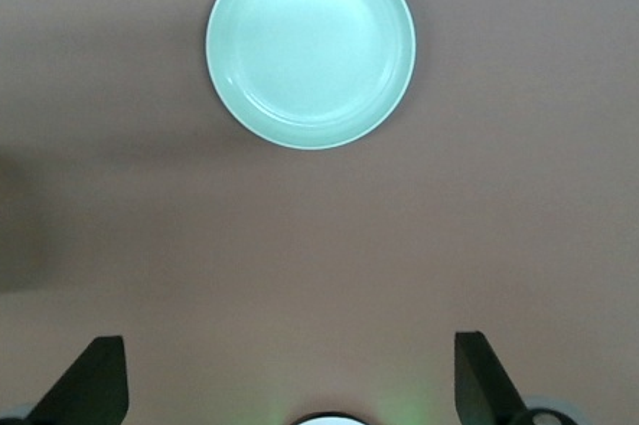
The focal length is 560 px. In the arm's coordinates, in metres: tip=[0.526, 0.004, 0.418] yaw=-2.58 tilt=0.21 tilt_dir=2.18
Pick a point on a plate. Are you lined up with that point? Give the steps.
Plate: at (310, 33)
Where the gripper would land: (317, 52)
Gap right in the image ~ -0.005 m
Gap up in the image ~ 0.018 m
Image right, in the arm's axes = (cos(yaw), sin(yaw)) = (cos(-2.58), sin(-2.58)) = (-0.846, -0.533)
Image up, in the arm's axes = (-sin(yaw), cos(yaw)) = (0.533, -0.846)
Move = gap right * image right + gap up * image up = -0.005 * (-0.846, -0.533) + 0.018 * (0.533, -0.846) = (0.014, -0.013) m
New position = tip + move = (0.526, 0.004) + (0.014, -0.013) = (0.540, -0.009) m
Length of the move = sqrt(0.014**2 + (-0.013)**2) = 0.019 m
Lined up (within 0.02 m)? 0.019 < 0.02, so yes
